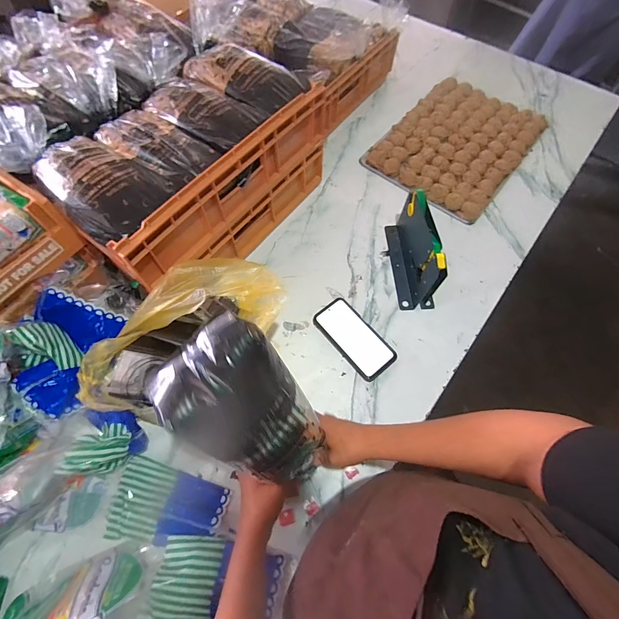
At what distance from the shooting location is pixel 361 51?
81.8 cm

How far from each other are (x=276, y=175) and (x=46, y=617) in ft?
2.448

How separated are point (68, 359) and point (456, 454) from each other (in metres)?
0.610

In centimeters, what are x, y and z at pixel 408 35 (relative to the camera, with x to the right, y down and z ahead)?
(33.4, -92.2, 109.7)

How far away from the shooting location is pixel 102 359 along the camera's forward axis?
560 millimetres

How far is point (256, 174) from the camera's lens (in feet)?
1.983

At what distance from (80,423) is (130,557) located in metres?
0.231

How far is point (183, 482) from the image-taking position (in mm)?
517

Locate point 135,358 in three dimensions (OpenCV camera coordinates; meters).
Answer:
(-0.298, 0.084, 0.559)

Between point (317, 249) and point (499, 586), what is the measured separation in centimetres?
62.8

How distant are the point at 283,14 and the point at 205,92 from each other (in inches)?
23.91

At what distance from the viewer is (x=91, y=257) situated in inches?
24.38

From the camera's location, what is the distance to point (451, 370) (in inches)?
24.52

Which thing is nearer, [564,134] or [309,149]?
[309,149]

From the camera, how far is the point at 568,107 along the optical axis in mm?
938

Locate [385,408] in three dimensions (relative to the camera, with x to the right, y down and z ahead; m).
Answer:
(0.139, 0.181, 0.595)

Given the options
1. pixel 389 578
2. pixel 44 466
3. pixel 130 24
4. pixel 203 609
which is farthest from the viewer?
pixel 130 24

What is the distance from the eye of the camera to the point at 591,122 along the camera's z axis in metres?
0.907

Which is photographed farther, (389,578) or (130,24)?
(130,24)

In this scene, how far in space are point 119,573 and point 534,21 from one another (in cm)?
220.0

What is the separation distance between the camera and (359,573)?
0.245m

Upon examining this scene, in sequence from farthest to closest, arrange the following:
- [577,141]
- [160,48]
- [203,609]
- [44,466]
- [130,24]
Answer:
[577,141]
[130,24]
[160,48]
[44,466]
[203,609]

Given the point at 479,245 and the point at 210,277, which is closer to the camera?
the point at 210,277
